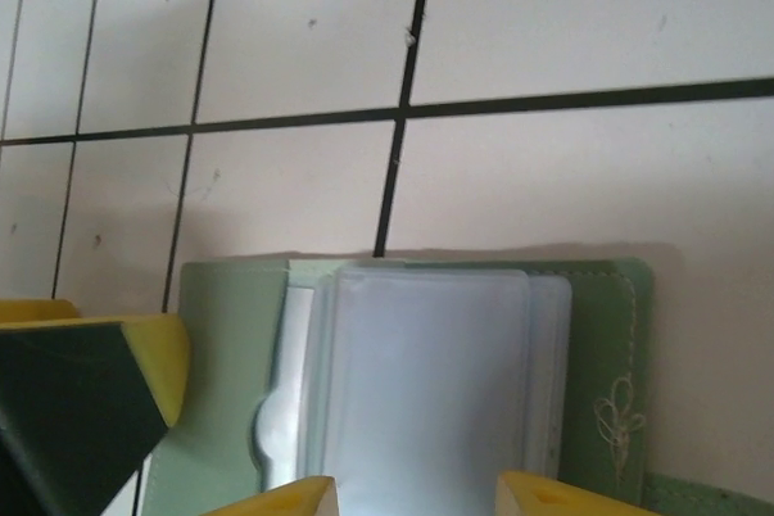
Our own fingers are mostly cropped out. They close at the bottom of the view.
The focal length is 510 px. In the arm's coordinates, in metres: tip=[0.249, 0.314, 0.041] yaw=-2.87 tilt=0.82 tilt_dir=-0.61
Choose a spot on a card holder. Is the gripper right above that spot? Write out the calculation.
Card holder: at (603, 372)
Spot straight below the gripper: (467, 482)
Offset right in the image ≈ 0.028 m
Offset up in the image ≈ 0.023 m
Image right, in the arm's axes = (cos(yaw), sin(yaw)) = (cos(-2.87), sin(-2.87)) = (-0.963, -0.268)
Image up, in the arm's axes = (-sin(yaw), cos(yaw)) = (0.268, -0.963)
Move = offset right × image right + offset up × image up = 0.028 × (-0.963, -0.268) + 0.023 × (0.268, -0.963) = (-0.021, -0.030) m
Goal = tip + move = (0.249, 0.314) + (-0.021, -0.030) = (0.228, 0.284) m
Distance to move = √((-0.021)² + (-0.030)²) = 0.037 m
Lined up (within 0.02 m)? 0.037 ≥ 0.02, so no
